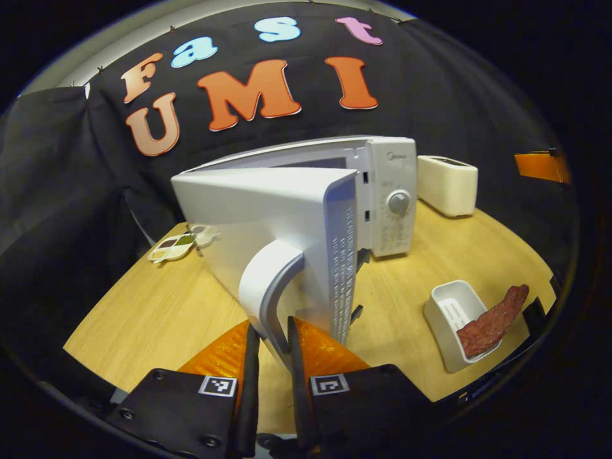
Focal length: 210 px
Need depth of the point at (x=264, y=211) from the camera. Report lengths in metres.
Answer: Depth: 0.123 metres.
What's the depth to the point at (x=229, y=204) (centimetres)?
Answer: Its depth is about 15.6 centimetres.
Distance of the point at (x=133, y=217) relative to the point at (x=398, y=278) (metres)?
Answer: About 1.210 metres.
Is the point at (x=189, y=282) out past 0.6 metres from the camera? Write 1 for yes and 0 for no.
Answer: 0
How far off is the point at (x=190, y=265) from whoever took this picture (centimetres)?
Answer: Roughly 47.8 centimetres.
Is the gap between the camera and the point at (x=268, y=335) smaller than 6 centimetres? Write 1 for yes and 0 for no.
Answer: 0
